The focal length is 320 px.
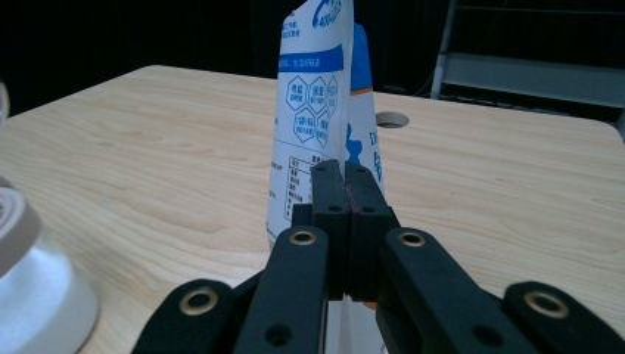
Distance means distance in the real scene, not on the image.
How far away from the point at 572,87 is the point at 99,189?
1586mm

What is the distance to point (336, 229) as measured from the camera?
0.081 m

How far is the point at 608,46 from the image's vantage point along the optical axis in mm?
1169

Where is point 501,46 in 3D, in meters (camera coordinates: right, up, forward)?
(0.826, 0.570, 1.375)

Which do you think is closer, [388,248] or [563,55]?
[388,248]

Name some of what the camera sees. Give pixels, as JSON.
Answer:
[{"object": "bag", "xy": [317, 95]}]

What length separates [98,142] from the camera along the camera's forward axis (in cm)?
41.5

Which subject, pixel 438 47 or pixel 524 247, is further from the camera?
pixel 438 47

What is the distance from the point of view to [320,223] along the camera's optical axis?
3.20 inches

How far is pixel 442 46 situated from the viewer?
1.444 metres

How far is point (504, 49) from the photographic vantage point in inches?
53.95

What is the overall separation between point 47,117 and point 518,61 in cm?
154.2

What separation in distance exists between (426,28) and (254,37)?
0.825 metres

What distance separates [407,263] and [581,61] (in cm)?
161.7

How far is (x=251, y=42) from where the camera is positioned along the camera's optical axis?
1625 mm

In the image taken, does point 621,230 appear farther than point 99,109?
No

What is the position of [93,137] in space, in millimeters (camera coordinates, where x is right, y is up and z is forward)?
(-292, 54, 426)

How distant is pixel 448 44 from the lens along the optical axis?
4.763 feet
